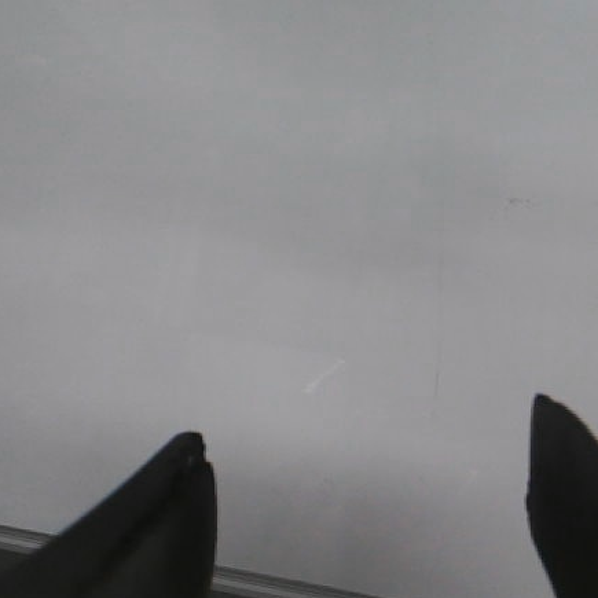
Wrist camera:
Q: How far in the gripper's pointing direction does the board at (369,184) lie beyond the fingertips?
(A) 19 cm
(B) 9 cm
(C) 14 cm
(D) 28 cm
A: A
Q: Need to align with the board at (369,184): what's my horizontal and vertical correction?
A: 0 cm to the left; 1 cm up
